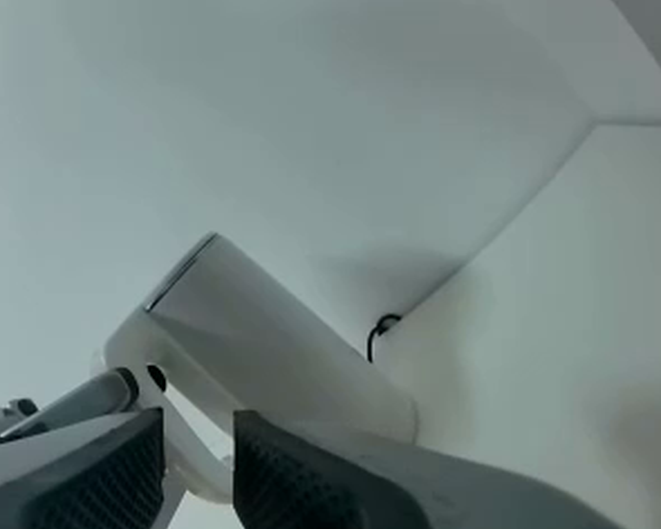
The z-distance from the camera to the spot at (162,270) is 18 inches.
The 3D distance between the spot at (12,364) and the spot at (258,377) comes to 30 inches.
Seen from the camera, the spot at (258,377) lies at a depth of 9 inches.
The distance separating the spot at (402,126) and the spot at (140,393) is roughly 15 inches.
